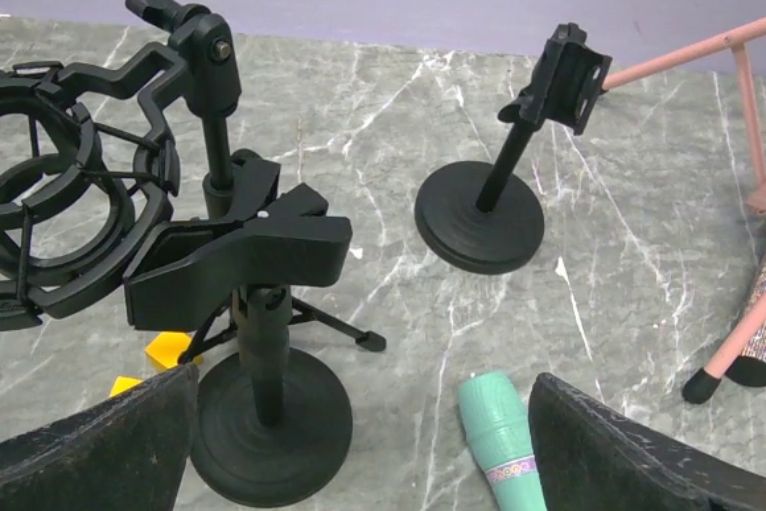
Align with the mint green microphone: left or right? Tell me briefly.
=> Confirmed: right.
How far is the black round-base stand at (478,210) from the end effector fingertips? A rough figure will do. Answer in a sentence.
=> The fingertips are 362 millimeters from the black round-base stand at (478,210).
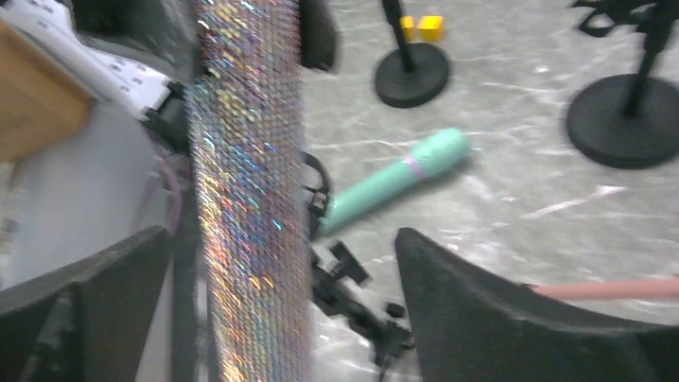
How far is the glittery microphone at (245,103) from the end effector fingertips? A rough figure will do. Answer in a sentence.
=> The fingertips are 53 millimeters from the glittery microphone.
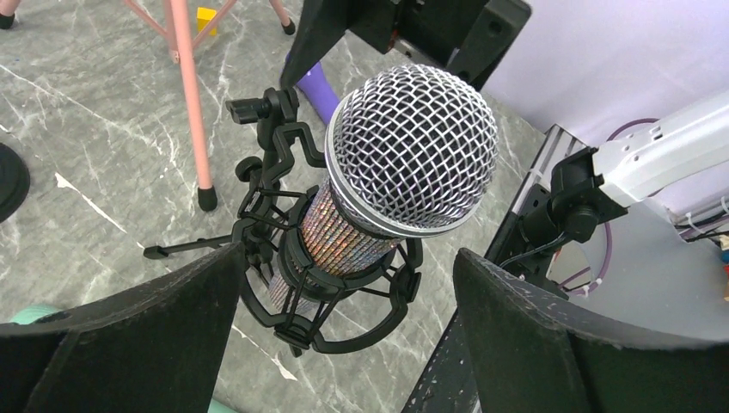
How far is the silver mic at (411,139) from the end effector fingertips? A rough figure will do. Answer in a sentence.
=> The fingertips are 65 millimeters from the silver mic.
